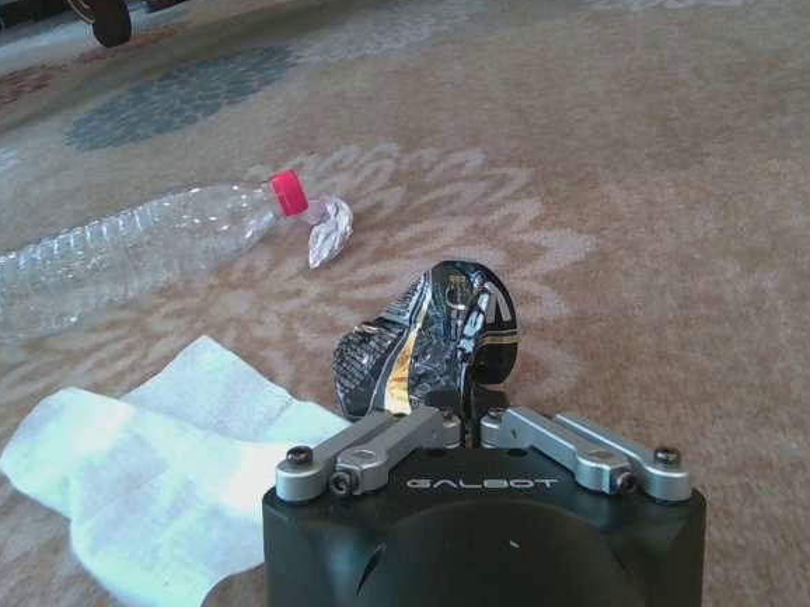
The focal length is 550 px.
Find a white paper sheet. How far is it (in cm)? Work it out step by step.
Pixel: (150, 459)
Opposite edges: (90, 573), (227, 351)
Apparent span = √((227 - 90)² + (573 - 351)²) = 261 px
Real span ≈ 12.1 cm
Distance from the camera = focal length · real span / apparent span = 550 · 12.1 / 261 = 25.5 cm
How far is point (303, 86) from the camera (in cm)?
71.4
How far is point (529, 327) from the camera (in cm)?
28.0
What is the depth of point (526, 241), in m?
0.336
